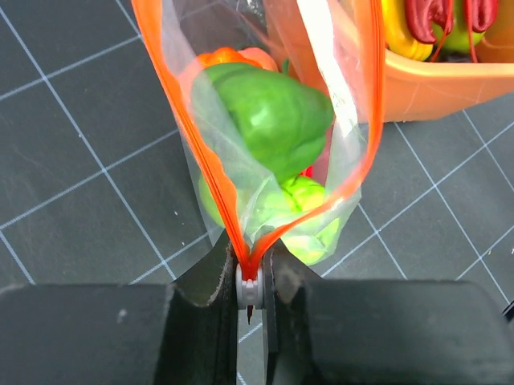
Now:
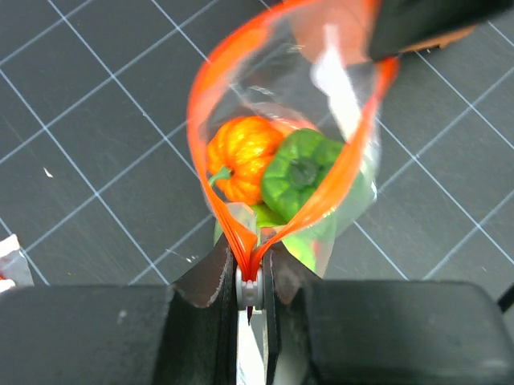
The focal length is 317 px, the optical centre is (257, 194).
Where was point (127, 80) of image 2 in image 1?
[63, 87]
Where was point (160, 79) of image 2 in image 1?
[108, 95]
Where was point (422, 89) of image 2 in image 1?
[394, 161]
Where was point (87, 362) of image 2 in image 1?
on the gripper
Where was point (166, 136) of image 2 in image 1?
[105, 168]
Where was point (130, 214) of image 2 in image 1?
[42, 261]
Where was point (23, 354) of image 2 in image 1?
on the gripper
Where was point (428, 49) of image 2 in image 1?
[404, 122]
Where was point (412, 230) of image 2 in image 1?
hidden
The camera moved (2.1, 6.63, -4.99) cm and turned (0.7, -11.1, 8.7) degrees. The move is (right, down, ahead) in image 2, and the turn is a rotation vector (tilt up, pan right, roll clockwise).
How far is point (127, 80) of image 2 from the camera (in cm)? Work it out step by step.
Match in image 1: (63, 87)
Lens distortion: small
With the camera's turn undone = (63, 87) rotated by (-0.7, 11.1, -8.7) degrees = (128, 124)
Parallax in y = 124 − 80 = 44 px
Pixels from centre = 124 − 194 = -70 px
Depth = (focal length × move down − pixels from centre × move ahead) / parallax = (317 × 6.63 − (-70) × (-4.99)) / 44 = (2101.71 − 349.3) / 44 = 1752.41 / 44 = 39.8 cm
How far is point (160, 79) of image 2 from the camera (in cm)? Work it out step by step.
Match in image 1: (108, 95)
Lens distortion: small
With the camera's turn undone = (108, 95) rotated by (-0.7, 11.1, -8.7) degrees = (166, 124)
Parallax in y = 124 − 79 = 45 px
Pixels from centre = 124 − 194 = -70 px
Depth = (focal length × move down − pixels from centre × move ahead) / parallax = (317 × 6.63 − (-70) × (-4.99)) / 45 = (2101.71 − 349.3) / 45 = 1752.41 / 45 = 38.9 cm
